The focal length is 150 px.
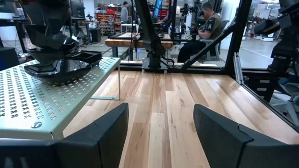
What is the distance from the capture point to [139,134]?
0.349 meters

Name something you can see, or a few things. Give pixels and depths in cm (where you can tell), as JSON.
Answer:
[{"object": "stand", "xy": [28, 107], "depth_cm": 19.5}, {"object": "plates", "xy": [59, 70]}]

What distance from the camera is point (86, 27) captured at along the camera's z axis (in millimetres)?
4789

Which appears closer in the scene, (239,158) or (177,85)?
(239,158)

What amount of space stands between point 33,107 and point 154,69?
1.903 feet

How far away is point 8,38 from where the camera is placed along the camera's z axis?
3498 mm

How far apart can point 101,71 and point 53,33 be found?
0.164m

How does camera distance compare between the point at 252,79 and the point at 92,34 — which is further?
the point at 92,34

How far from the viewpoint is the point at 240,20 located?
64.2cm

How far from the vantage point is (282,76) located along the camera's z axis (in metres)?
0.732

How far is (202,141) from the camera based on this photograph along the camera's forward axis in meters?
0.092

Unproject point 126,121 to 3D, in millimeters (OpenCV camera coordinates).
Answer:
(-15, 23, 98)

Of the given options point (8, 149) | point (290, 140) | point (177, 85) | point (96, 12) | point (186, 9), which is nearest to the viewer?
point (8, 149)

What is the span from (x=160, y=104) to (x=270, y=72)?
61.5 centimetres

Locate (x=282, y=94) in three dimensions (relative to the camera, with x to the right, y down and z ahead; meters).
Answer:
(1.920, 0.134, 2.178)

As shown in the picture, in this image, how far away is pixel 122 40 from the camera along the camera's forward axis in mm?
1712

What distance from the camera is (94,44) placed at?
16.300 ft

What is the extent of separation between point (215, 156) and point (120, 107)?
6.1cm
